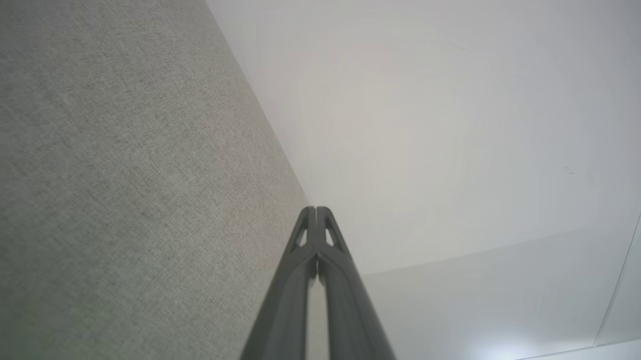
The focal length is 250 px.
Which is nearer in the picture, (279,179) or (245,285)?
(245,285)

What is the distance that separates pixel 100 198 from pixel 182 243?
60 millimetres

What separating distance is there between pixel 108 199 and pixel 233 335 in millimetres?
141

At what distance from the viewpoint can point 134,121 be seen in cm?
17.1

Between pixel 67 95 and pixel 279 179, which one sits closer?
pixel 67 95

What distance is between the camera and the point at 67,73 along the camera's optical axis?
0.14 meters

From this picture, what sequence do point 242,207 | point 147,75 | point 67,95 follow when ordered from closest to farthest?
point 67,95 → point 147,75 → point 242,207

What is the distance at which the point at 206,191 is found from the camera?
0.22 metres

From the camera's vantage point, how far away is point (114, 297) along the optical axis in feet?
0.43

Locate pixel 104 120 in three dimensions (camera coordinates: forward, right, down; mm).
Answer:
(151, -140, -46)

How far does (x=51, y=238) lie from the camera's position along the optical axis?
0.11 metres

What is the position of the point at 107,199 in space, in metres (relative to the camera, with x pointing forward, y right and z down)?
(0.141, -0.129, 0.005)

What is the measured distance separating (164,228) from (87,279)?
52mm

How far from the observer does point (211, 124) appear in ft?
0.84

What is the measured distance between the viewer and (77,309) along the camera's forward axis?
0.12 meters

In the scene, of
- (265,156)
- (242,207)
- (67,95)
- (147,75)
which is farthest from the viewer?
(265,156)

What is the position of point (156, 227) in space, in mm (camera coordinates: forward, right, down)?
(165, -114, 25)

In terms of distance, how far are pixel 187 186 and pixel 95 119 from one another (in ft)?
0.24

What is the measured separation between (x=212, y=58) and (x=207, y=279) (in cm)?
27.4

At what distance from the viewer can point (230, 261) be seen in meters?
0.22

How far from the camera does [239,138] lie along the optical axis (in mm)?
305

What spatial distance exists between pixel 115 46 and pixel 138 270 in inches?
6.50
